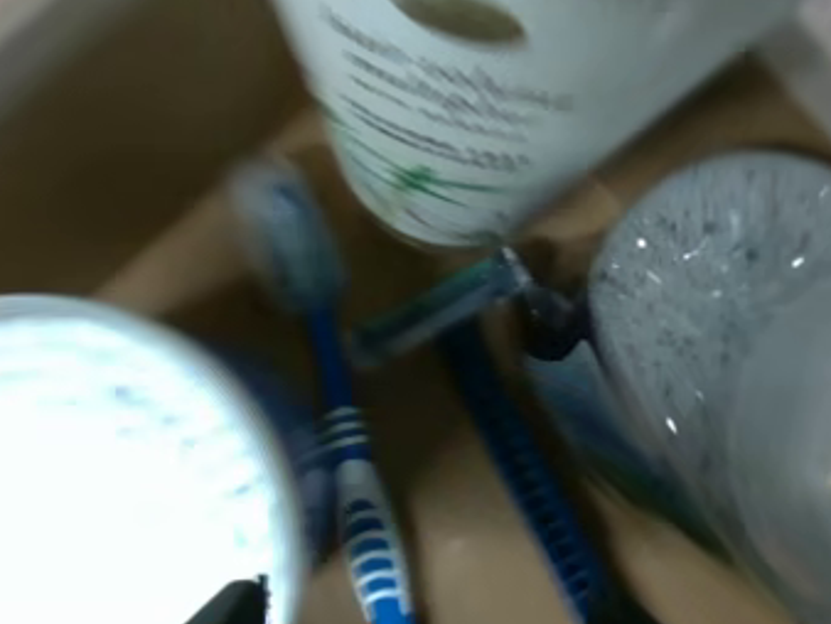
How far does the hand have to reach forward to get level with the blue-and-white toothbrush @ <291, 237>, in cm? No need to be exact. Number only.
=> 12
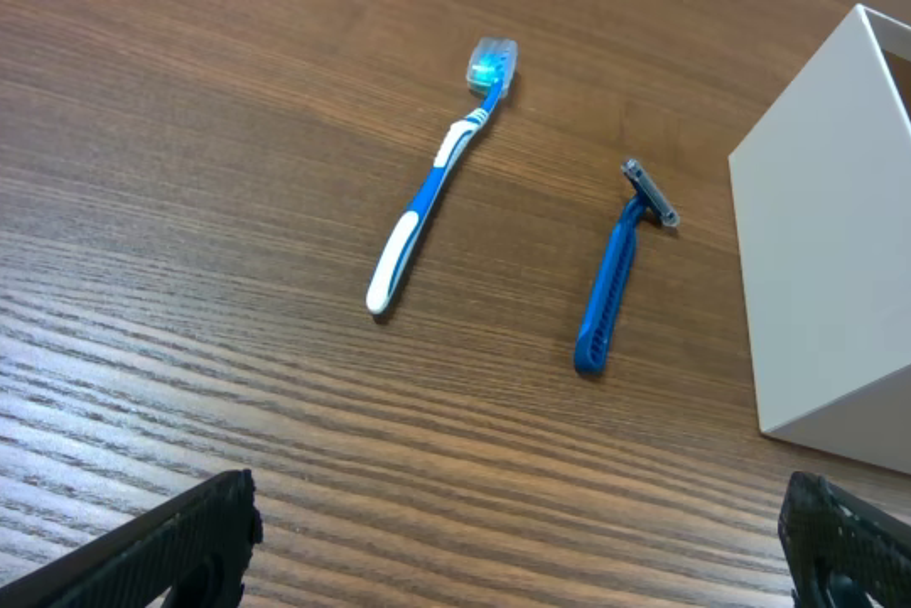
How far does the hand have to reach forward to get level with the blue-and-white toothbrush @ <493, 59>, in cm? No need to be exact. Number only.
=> 26
